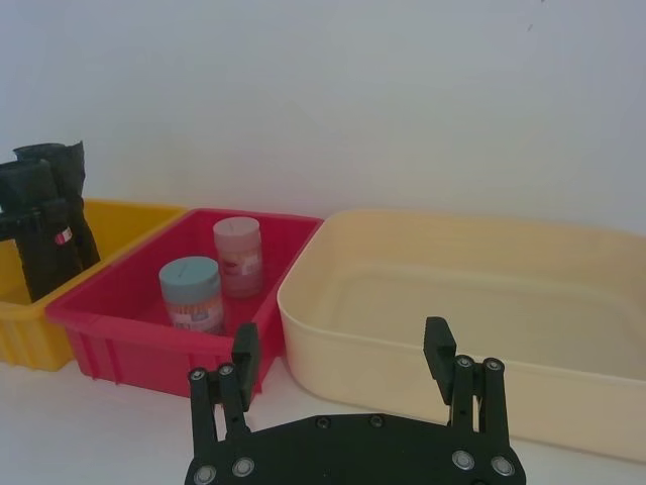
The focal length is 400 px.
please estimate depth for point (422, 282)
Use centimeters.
about 44.1 centimeters
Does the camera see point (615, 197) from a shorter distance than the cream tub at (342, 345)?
nope
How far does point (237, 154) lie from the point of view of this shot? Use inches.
about 20.3 inches
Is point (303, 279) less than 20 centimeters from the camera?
nope
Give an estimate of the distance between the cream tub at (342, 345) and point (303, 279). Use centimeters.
about 10.8 centimeters
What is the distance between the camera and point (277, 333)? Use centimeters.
about 33.5 centimeters
